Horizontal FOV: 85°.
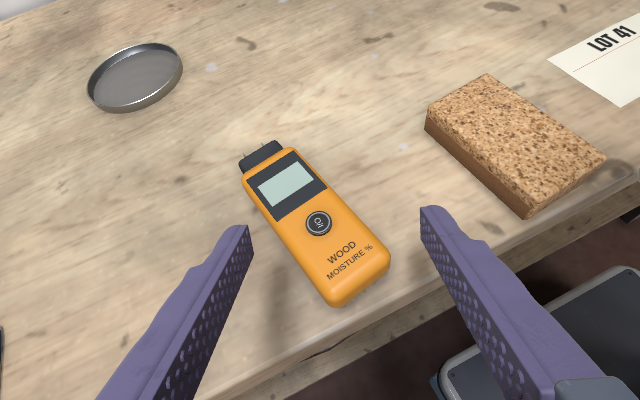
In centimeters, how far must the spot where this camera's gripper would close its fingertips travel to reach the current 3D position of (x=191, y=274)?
6.8

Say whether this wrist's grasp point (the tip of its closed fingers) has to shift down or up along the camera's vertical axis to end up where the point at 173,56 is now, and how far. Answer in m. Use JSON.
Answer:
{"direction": "up", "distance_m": 0.182}

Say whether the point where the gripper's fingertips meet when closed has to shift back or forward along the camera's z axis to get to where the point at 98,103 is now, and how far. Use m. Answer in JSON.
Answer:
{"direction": "forward", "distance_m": 0.212}

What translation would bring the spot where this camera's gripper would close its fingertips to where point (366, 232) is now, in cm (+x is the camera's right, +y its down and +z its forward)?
(2.4, 0.6, 6.0)

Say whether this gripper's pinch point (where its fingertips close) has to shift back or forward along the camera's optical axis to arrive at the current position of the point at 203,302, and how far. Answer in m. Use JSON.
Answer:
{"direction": "back", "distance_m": 0.057}

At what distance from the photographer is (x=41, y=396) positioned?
22.8 centimetres

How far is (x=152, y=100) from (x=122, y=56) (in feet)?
0.34

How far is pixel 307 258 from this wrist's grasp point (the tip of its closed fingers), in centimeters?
6.2

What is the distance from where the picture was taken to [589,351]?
760mm

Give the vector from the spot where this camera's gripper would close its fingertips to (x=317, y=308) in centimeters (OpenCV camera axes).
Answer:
(-0.9, 5.8, 6.6)

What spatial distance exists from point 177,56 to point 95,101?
102 millimetres

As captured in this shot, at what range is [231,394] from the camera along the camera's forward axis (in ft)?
0.77

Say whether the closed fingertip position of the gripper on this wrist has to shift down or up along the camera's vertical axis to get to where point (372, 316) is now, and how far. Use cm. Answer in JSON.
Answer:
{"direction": "down", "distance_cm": 6.5}

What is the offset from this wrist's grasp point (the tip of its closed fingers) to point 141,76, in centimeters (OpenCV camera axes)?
(-20.9, -15.5, 22.6)

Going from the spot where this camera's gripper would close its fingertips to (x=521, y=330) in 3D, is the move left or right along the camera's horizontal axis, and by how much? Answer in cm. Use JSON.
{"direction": "right", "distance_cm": 4.1}

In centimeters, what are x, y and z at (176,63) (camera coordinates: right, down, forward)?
(-16.4, -15.6, 39.8)

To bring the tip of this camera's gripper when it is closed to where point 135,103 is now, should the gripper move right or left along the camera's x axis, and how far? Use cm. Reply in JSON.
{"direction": "left", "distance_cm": 19.7}

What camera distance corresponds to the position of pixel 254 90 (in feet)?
1.17

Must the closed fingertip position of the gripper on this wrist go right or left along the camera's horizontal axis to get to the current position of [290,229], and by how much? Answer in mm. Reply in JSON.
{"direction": "left", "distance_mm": 27}
